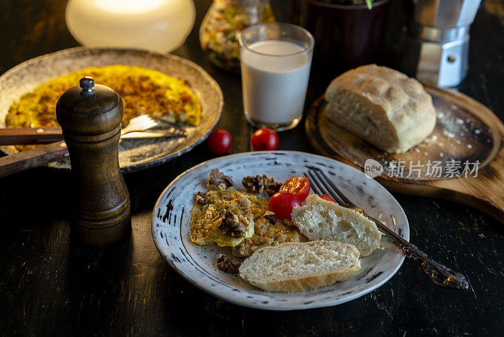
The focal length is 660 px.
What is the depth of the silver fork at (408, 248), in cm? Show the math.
Edges: (305, 172), (464, 289)
Real size ≈ 19.4 cm
Apparent size = √((464 − 305)² + (289 − 172)²) = 197 px
Depth = focal length × real size ÷ apparent size = 660 × 19.4 ÷ 197 = 65.0 cm
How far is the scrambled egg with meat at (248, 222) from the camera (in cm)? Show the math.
Edges: (193, 206), (306, 240)
Real size ≈ 12.4 cm
Apparent size = √((306 − 193)² + (240 − 206)²) = 118 px
Depth = focal length × real size ÷ apparent size = 660 × 12.4 ÷ 118 = 69.4 cm
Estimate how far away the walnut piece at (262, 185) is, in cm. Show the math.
Edges: (241, 181), (280, 187)
Real size ≈ 4.5 cm
Apparent size = √((280 − 241)² + (187 − 181)²) = 39 px
Depth = focal length × real size ÷ apparent size = 660 × 4.5 ÷ 39 = 76.2 cm
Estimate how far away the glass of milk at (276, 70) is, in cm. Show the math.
Edges: (276, 22), (276, 131)
Real size ≈ 14.4 cm
Apparent size = 131 − 22 = 109 px
Depth = focal length × real size ÷ apparent size = 660 × 14.4 ÷ 109 = 87.2 cm
